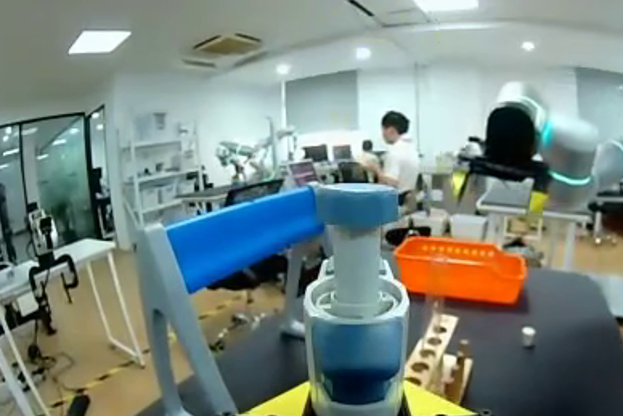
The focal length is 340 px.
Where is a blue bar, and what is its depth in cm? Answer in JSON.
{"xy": [217, 244], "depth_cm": 33.1}
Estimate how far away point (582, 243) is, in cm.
355.9
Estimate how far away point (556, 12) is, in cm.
239.8
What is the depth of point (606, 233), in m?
3.921
